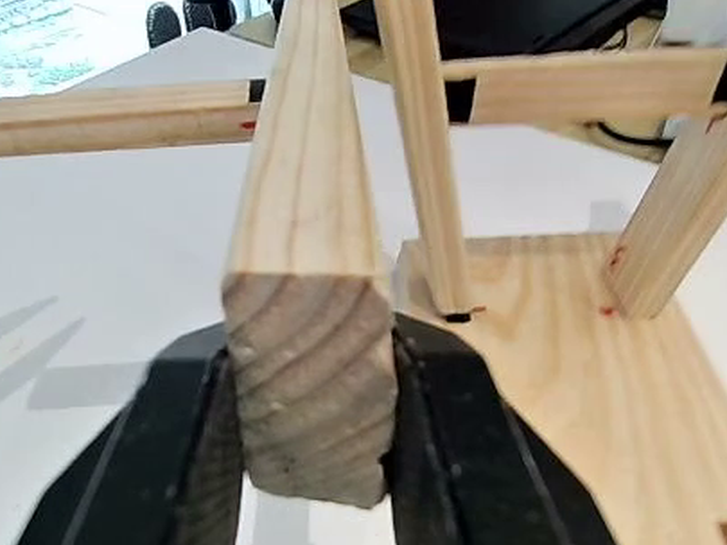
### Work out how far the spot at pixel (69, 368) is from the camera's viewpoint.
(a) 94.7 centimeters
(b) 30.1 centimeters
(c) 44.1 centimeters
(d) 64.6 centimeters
b

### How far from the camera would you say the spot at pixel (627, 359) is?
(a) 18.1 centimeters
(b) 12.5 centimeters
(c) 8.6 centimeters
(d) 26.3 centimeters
d

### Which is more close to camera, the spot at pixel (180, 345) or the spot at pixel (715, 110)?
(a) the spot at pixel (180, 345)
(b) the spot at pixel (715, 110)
a

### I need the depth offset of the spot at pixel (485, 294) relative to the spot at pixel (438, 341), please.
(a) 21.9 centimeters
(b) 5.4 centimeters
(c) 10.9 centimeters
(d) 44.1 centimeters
a

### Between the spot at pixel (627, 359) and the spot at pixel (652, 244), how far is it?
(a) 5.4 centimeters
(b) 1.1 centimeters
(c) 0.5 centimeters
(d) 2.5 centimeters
a

